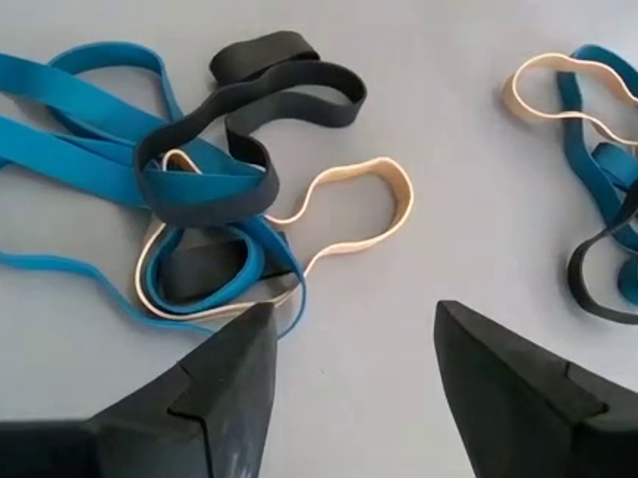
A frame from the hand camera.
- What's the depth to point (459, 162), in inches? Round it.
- about 11 inches
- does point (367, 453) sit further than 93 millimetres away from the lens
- yes
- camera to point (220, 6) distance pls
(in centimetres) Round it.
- about 26 centimetres
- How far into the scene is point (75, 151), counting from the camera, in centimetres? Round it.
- about 20 centimetres
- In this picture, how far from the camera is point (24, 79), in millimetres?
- about 204 millimetres
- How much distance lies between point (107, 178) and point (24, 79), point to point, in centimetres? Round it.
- about 6 centimetres
